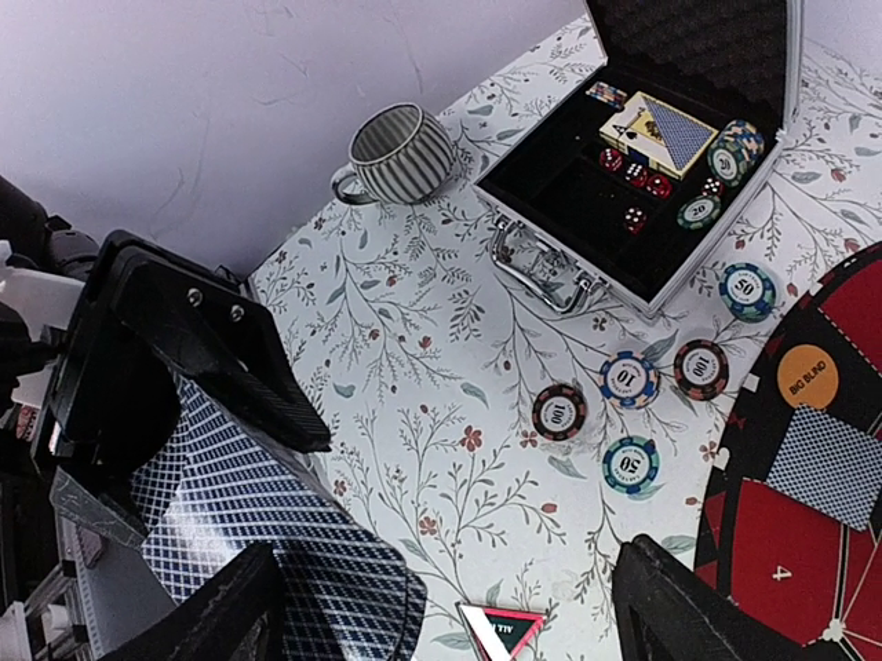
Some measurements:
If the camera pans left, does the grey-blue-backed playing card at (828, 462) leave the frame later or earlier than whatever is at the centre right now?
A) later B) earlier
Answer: B)
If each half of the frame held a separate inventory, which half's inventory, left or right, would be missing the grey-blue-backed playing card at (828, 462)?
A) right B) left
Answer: B)
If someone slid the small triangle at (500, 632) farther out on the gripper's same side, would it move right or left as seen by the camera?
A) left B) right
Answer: B)
